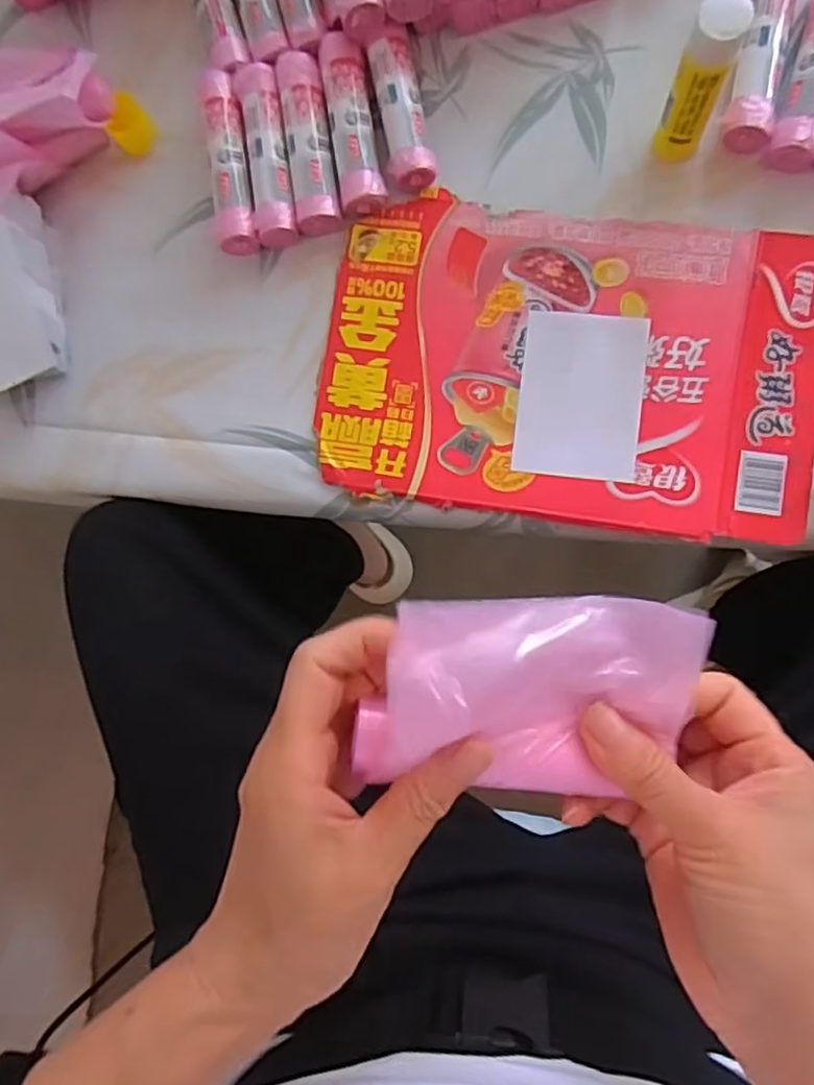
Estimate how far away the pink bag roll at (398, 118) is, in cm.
46.9
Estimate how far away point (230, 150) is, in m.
0.471
